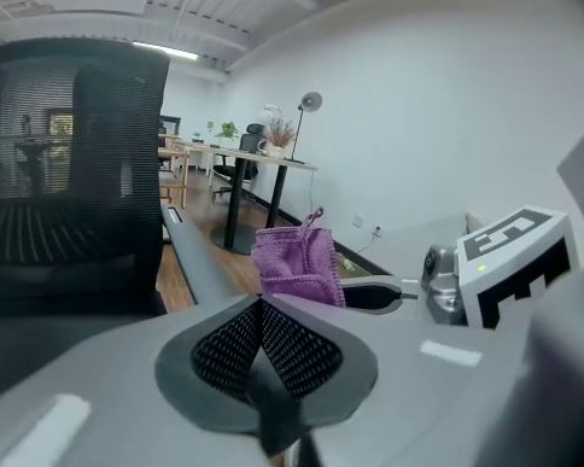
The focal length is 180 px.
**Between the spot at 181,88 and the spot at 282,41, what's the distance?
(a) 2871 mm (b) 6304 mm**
a

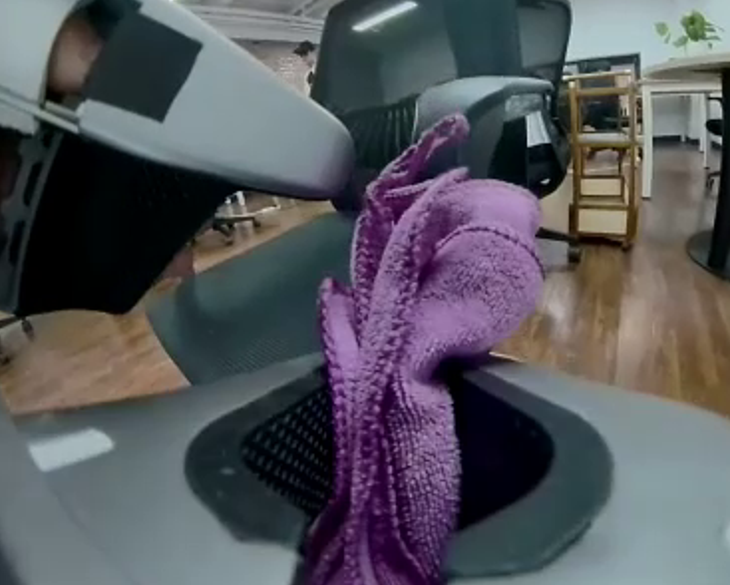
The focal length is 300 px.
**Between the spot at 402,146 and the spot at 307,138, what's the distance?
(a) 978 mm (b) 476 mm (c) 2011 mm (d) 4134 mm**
b

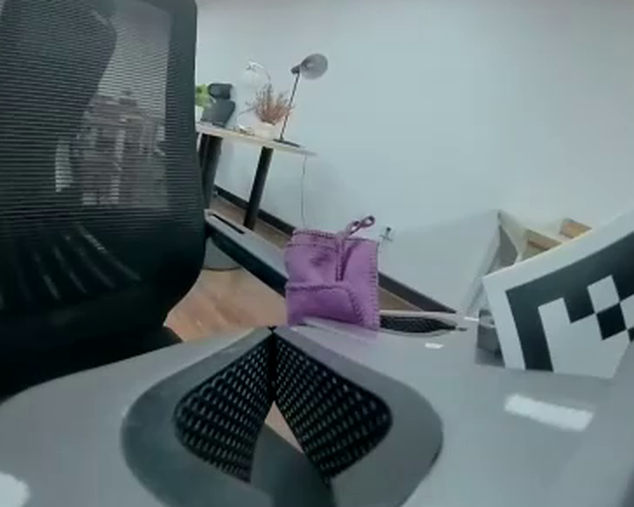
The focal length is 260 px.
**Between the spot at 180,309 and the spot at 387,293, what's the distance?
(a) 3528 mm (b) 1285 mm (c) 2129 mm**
b

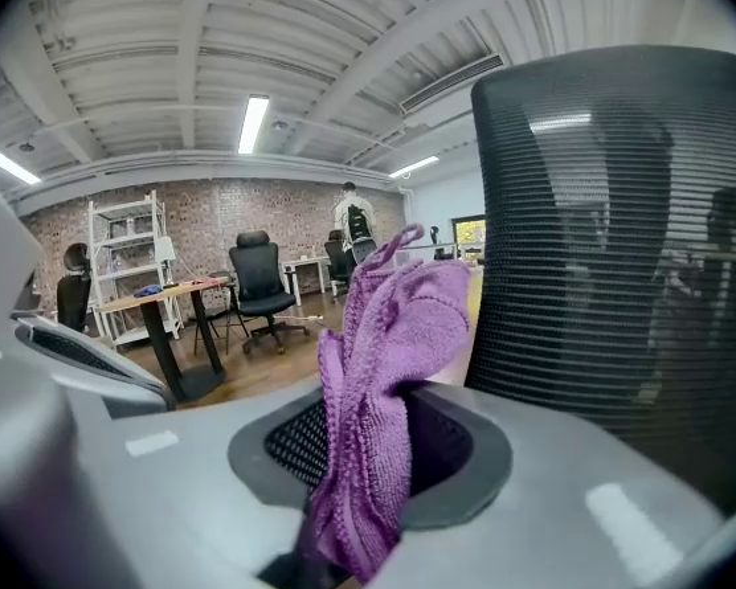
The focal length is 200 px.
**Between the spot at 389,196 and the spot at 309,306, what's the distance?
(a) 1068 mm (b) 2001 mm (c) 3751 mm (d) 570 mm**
c

